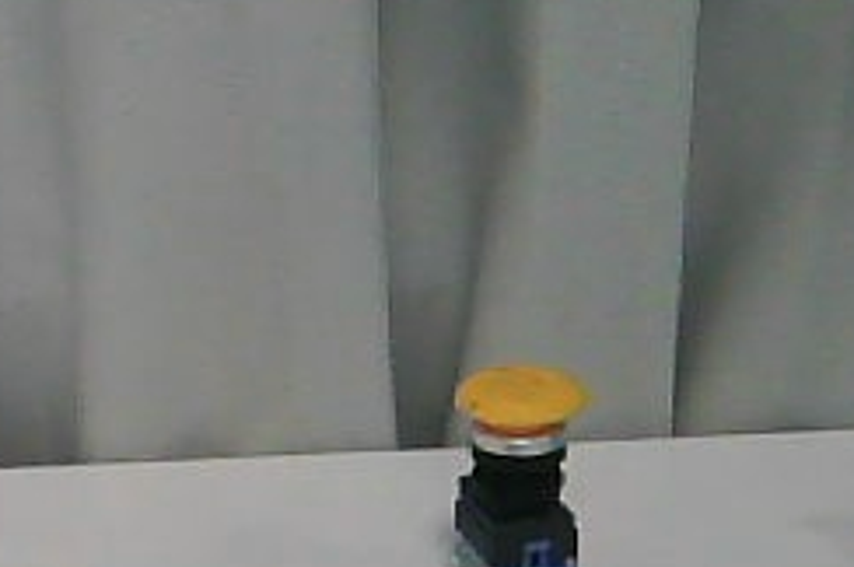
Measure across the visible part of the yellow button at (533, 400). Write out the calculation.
Physical size ≈ 3.9 cm
Opposite edges: (456, 400), (586, 400)
Apparent size = 586 − 456 = 130 px
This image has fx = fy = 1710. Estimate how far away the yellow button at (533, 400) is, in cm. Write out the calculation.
Depth = focal length × physical size ÷ apparent size = 1710 × 3.9 ÷ 130 = 51.3 cm
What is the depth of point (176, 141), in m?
0.62
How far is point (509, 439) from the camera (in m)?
0.52
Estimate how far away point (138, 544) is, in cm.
62.0
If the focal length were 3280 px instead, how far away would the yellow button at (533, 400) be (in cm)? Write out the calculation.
Depth = focal length × physical size ÷ apparent size = 3280 × 3.9 ÷ 130 = 98.4 cm
